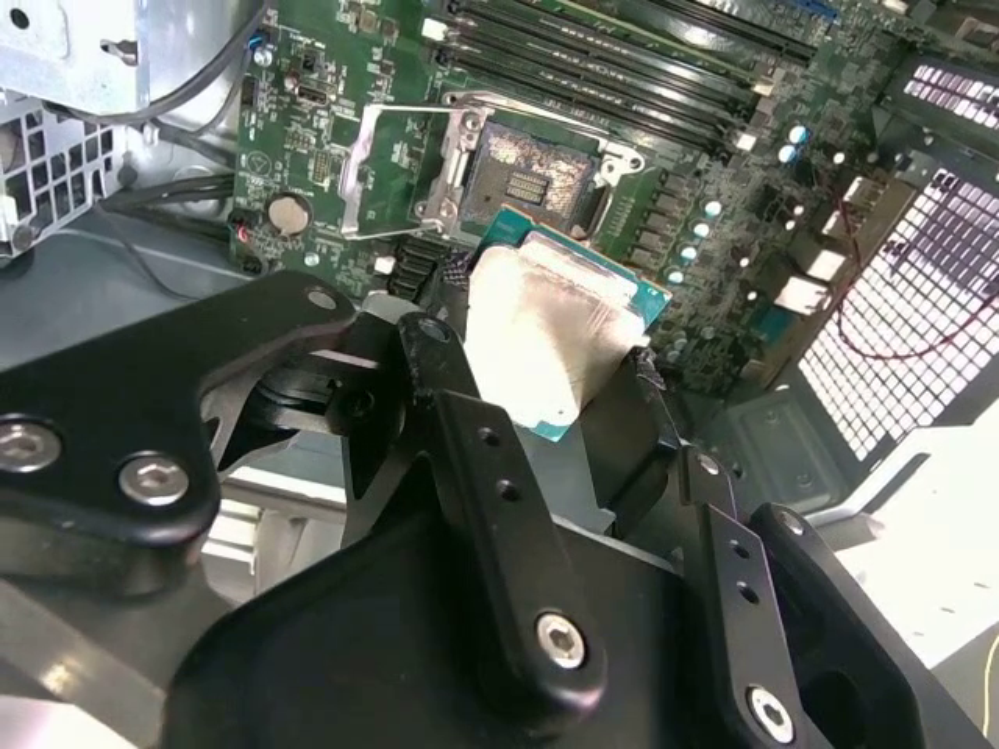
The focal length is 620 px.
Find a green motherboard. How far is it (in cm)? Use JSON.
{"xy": [726, 110], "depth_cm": 28.6}
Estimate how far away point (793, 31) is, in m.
0.268
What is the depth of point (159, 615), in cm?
5.9
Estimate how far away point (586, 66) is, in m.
0.278
